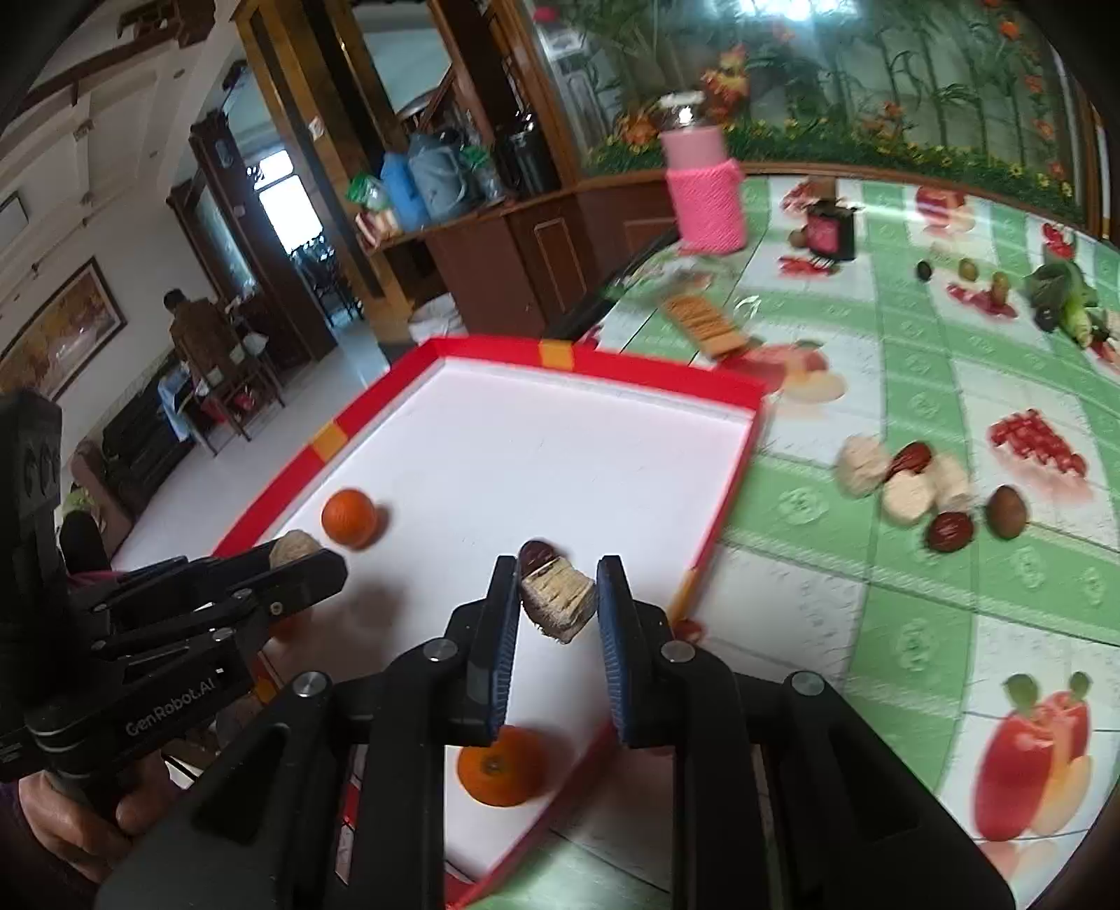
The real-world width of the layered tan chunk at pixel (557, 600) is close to 2.1 centimetres.
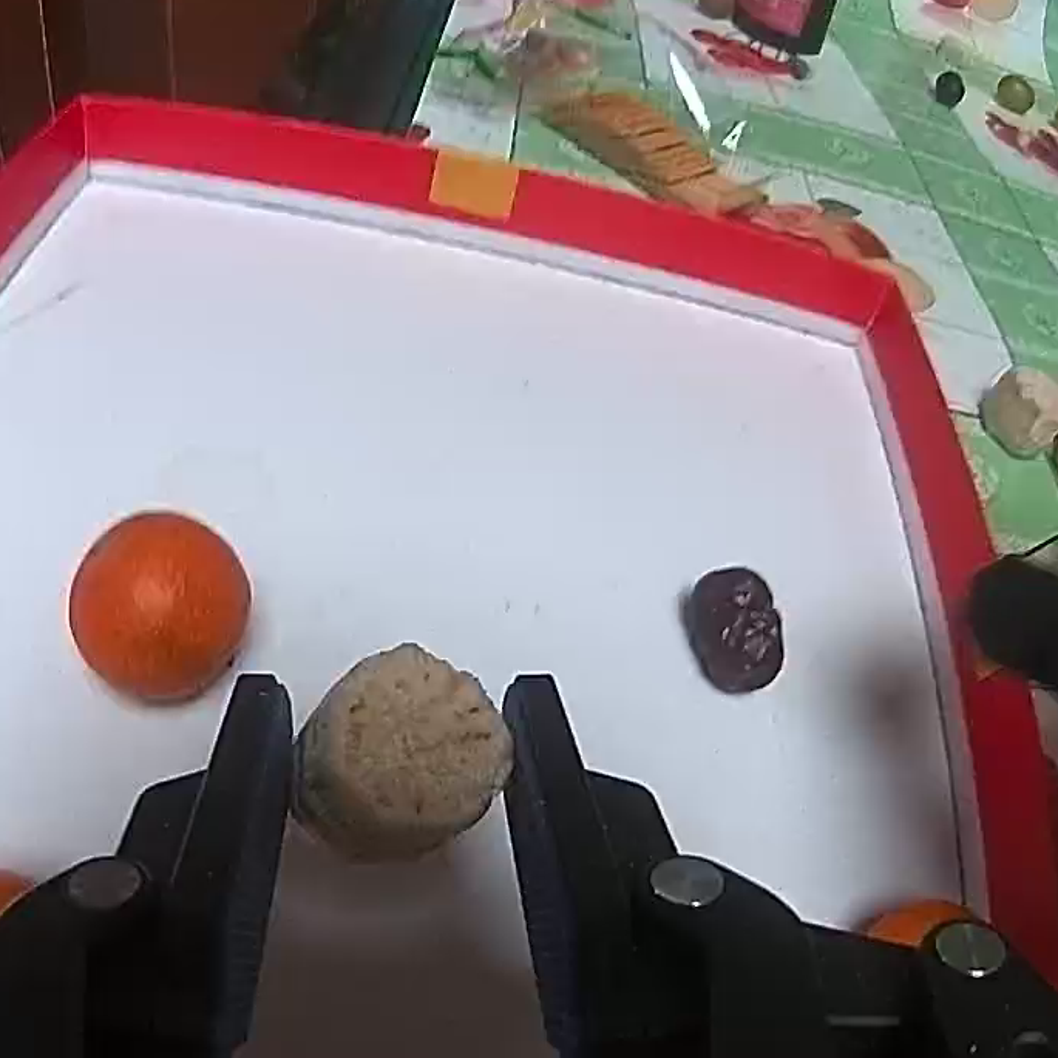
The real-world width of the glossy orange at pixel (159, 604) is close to 3.1 centimetres.
